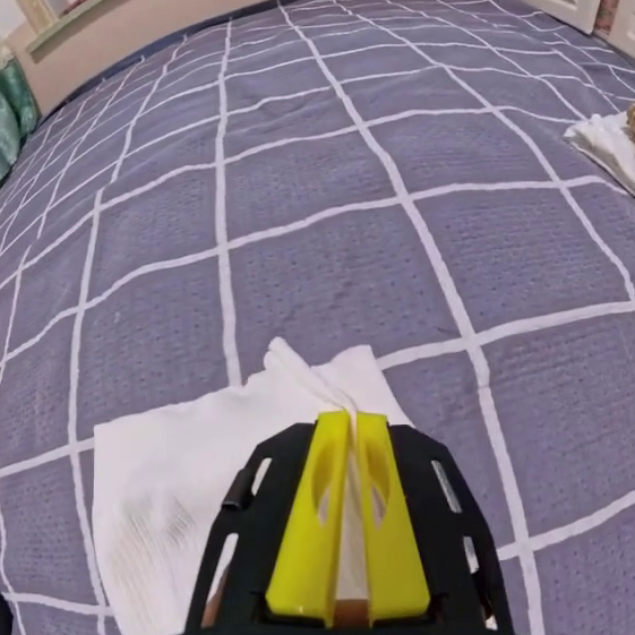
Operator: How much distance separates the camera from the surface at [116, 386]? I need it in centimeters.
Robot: 25.7 centimeters.
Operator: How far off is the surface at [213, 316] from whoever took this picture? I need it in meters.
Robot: 0.272 meters, roughly.
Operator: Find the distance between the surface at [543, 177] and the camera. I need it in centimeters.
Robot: Around 28.8 centimeters.
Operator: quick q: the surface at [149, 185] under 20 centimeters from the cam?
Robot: No.
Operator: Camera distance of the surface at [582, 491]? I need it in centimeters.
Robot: It's 15.0 centimeters away.
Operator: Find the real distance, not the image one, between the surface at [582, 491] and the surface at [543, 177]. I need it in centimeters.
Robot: Close to 31.9 centimeters.
